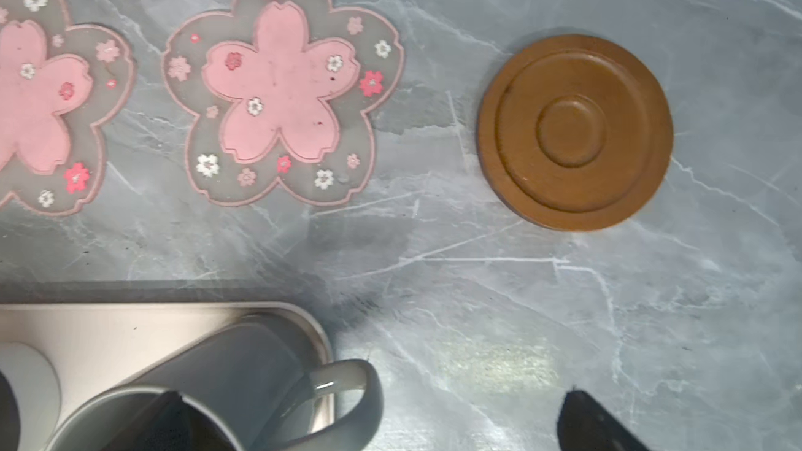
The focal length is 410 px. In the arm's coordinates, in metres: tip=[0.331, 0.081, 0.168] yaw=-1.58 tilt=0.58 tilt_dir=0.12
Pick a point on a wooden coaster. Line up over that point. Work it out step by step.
Wooden coaster: at (576, 119)
Going straight down, the gripper lands at: (390, 296)
Error right in the image ~ 0.111 m
Error up in the image ~ 0.097 m
Image right, in the arm's axes = (cos(yaw), sin(yaw)) = (cos(-1.58), sin(-1.58)) = (-0.009, -1.000)
Image up, in the arm's axes = (-sin(yaw), cos(yaw)) = (1.000, -0.009)
Move = error right * image right + error up * image up = 0.111 * (-0.009, -1.000) + 0.097 * (1.000, -0.009) = (0.096, -0.112) m
Target = tip + move = (0.331, 0.081) + (0.096, -0.112) = (0.427, -0.031) m
Length of the move = sqrt(0.096**2 + (-0.112)**2) = 0.148 m
Lined up before moving (within 0.02 m)? 0.148 >= 0.02, so no
